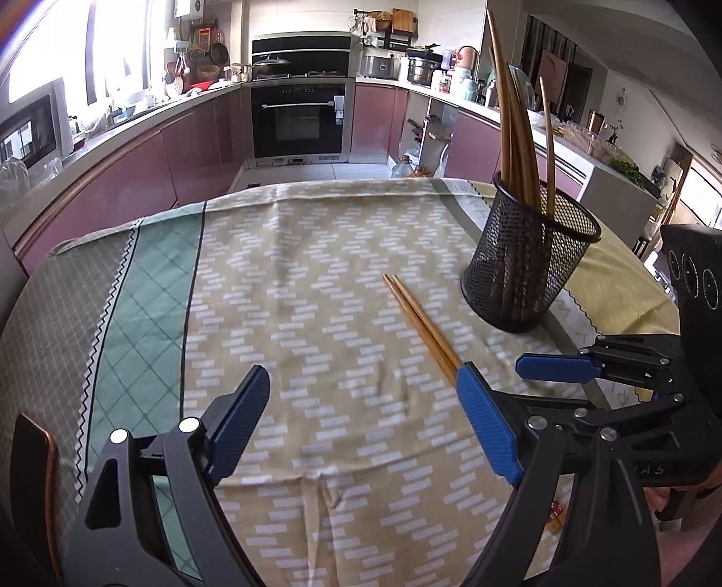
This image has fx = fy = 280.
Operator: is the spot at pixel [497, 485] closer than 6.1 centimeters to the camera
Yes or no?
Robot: No
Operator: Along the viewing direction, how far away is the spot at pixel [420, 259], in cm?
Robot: 24.1 centimeters
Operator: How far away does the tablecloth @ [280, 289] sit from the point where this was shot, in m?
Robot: 0.201 meters
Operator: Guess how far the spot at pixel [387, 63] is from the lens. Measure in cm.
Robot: 174.4 centimeters
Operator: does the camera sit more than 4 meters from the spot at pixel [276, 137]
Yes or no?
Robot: No
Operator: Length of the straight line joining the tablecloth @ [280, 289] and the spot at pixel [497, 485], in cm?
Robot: 19.5 centimeters
